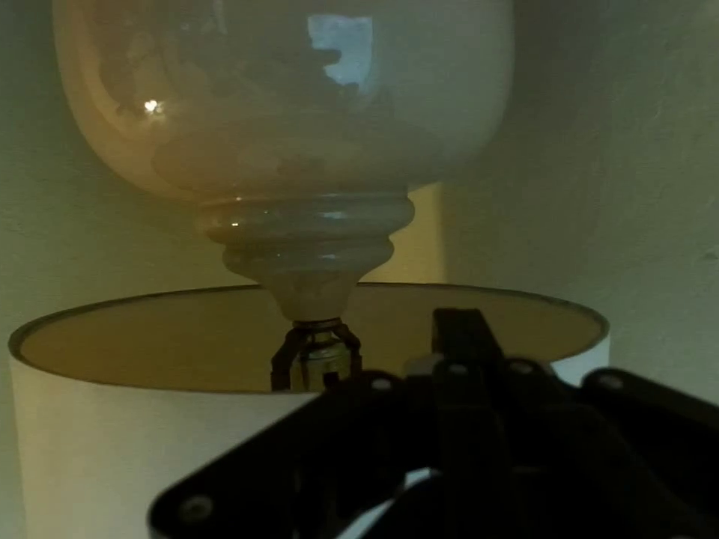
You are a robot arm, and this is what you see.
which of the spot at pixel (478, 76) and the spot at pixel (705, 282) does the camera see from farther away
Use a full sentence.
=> Between the spot at pixel (478, 76) and the spot at pixel (705, 282), the one lying at greater depth is the spot at pixel (705, 282).
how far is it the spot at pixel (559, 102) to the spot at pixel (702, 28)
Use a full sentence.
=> The real-world distance between the spot at pixel (559, 102) and the spot at pixel (702, 28) is approximately 81 mm.
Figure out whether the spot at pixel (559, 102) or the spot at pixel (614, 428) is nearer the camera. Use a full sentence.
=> Looking at the spot at pixel (614, 428) and the spot at pixel (559, 102), the camera sits closer to the spot at pixel (614, 428).
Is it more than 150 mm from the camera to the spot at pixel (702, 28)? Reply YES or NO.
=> YES
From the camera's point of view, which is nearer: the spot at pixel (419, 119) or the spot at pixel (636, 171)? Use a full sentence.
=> Depth-wise, of the spot at pixel (419, 119) and the spot at pixel (636, 171), the nearer is the spot at pixel (419, 119).
